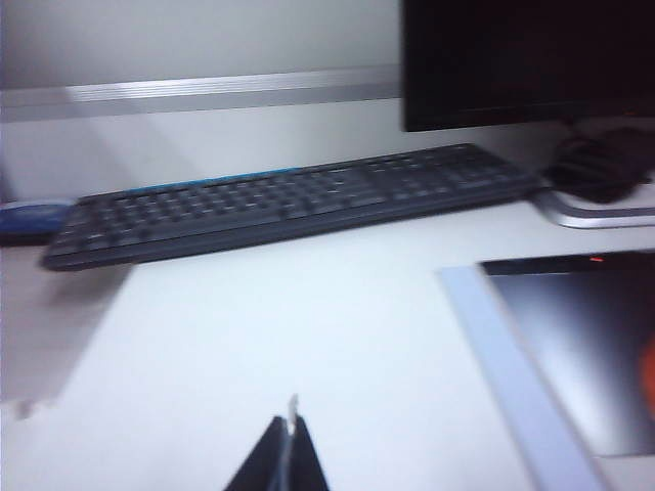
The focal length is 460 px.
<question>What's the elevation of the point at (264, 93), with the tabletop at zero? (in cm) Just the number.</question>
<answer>8.8</answer>
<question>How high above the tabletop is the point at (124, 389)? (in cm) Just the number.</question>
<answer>0.0</answer>
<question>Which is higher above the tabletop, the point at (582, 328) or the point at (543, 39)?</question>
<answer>point at (543, 39)</answer>
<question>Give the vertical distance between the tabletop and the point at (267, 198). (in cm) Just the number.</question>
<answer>2.6</answer>
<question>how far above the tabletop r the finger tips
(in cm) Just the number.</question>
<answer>10.8</answer>
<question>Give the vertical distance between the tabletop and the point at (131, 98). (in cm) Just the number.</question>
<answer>9.2</answer>
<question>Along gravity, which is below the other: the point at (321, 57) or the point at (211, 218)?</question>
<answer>point at (211, 218)</answer>
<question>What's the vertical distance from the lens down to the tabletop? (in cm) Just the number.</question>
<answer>18.6</answer>
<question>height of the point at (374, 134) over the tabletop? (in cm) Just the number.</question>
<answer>3.3</answer>
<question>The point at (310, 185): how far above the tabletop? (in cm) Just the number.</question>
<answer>2.5</answer>
